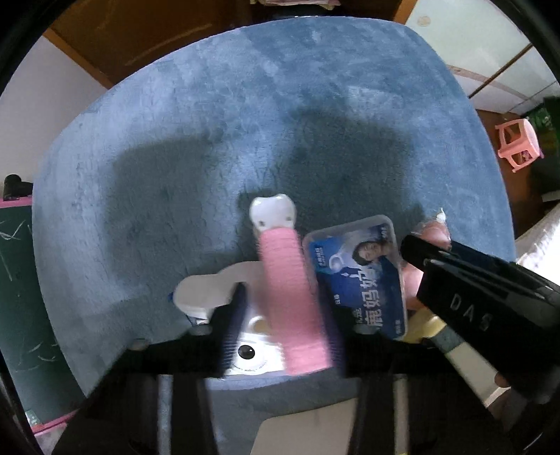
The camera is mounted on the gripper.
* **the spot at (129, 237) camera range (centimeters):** 16.3
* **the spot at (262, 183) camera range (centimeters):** 15.9
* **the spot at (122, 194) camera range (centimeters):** 16.6
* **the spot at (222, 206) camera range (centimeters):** 16.0
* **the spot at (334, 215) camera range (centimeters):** 15.6
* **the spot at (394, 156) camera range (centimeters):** 15.6
